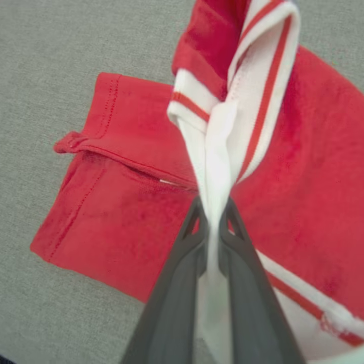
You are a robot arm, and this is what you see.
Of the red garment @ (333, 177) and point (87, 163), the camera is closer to the red garment @ (333, 177).
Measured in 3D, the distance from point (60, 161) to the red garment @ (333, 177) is 20.7 centimeters.
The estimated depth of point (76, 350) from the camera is 18.5 centimeters.
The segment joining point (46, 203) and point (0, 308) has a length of 8.9 centimeters.
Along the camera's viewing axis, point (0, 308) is 20.0 centimeters out.
